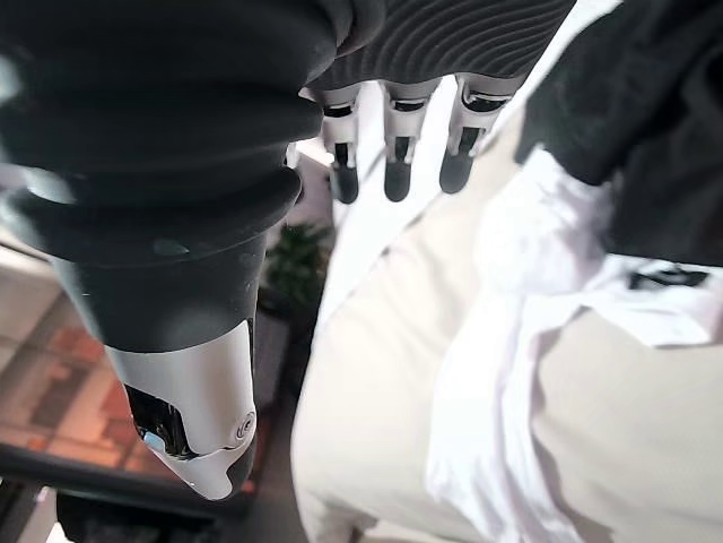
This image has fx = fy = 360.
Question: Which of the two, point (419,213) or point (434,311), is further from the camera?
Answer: Point (419,213).

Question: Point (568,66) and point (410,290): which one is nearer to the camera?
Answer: Point (568,66).

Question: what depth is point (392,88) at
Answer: About 0.114 metres.

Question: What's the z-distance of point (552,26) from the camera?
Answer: About 0.085 metres.

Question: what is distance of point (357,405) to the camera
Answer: About 0.569 metres.

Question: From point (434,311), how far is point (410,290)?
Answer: About 0.074 metres.

